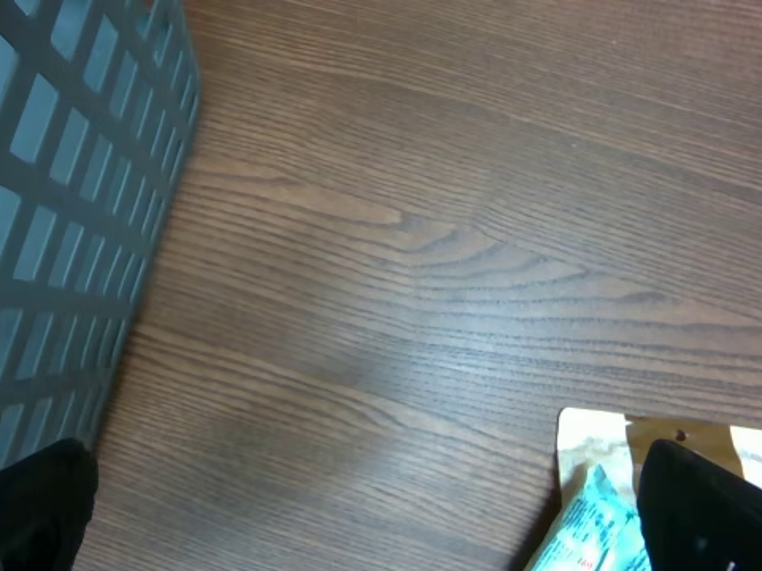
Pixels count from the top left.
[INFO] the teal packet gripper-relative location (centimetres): right by 13.9, down by 18.7 and forward by 13.3
